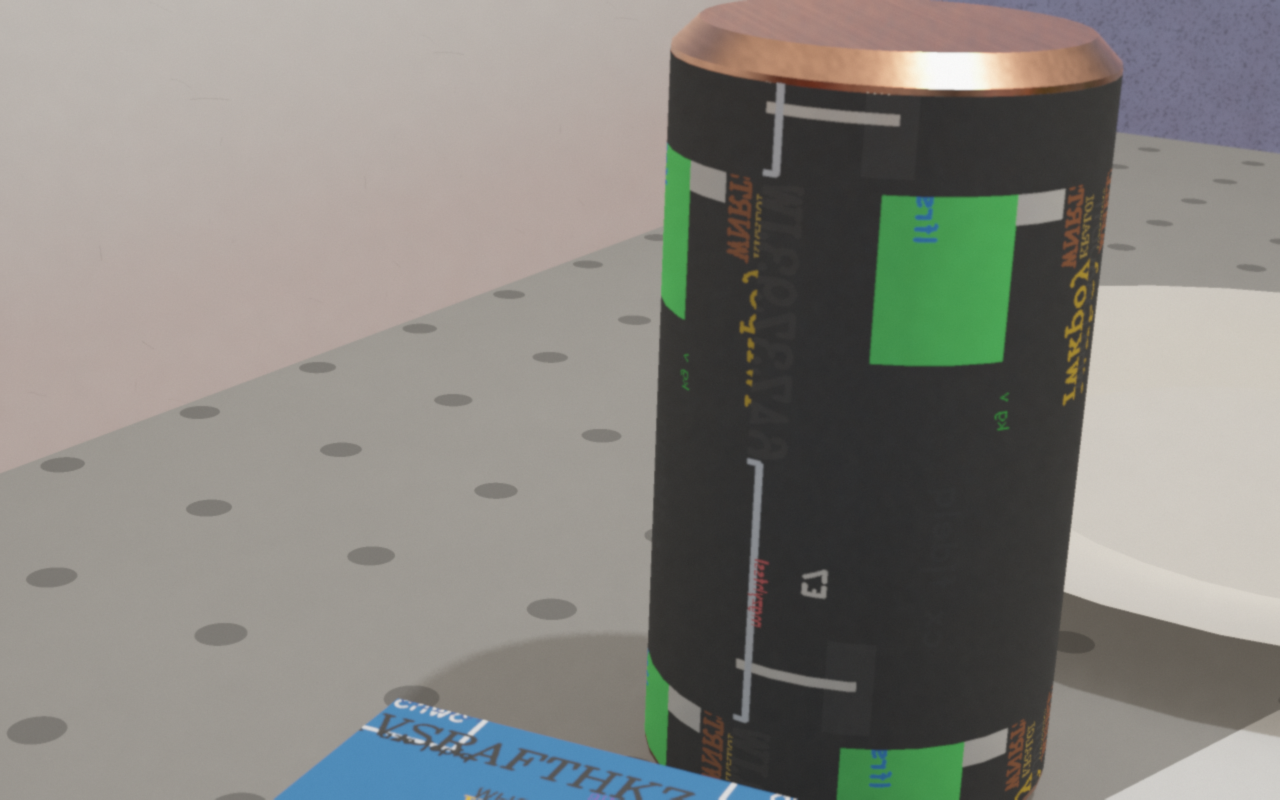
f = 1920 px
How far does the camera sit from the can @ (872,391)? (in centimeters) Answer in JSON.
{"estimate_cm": 26.6}
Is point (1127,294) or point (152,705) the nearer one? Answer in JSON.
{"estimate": "point (152,705)"}
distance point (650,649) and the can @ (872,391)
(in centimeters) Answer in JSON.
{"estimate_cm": 6.8}
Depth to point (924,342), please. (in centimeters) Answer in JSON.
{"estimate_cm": 26.4}
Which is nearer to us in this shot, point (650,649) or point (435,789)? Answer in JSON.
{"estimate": "point (435,789)"}
